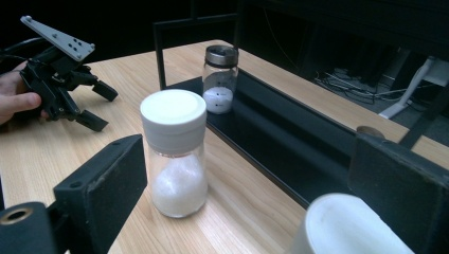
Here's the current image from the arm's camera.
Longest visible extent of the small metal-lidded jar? 106mm
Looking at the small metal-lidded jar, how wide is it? 53mm
